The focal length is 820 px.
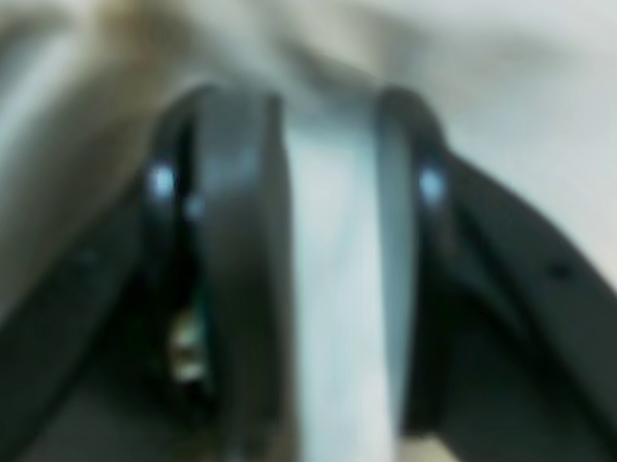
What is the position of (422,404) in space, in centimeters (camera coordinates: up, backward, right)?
(-2.0, -9.6, 1.3)

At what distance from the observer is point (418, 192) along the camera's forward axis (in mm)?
90

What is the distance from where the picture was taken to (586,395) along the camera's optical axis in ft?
0.21

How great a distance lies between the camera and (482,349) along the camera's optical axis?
0.279ft

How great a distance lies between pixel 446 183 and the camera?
92mm

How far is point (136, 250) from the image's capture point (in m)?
0.09

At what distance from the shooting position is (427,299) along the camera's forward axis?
0.09 m

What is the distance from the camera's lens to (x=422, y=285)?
88 mm

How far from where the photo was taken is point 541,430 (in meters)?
0.07

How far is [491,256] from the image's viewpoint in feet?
0.28
